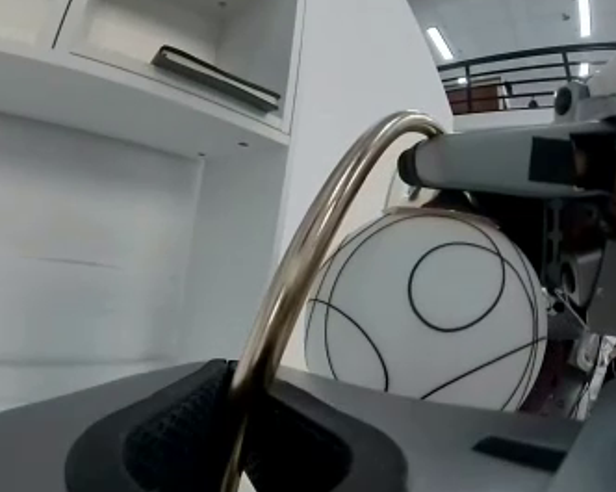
Input: What's the depth of the spot at pixel x=216, y=69 in this frame?
A) 0.158 m B) 0.243 m
Output: B
Input: Estimate the distance from the camera to the spot at pixel x=145, y=286.
A) 0.221 m B) 0.464 m C) 0.050 m D) 0.105 m
Output: B
Input: If I'm looking through this camera, how far away is the spot at pixel x=17, y=129?
A) 0.366 m B) 0.255 m
Output: B
Input: Please report how much more distance separates the camera from the spot at pixel x=446, y=99 than from the spot at pixel x=180, y=54.
A) 2.149 m B) 1.469 m C) 1.005 m
Output: B
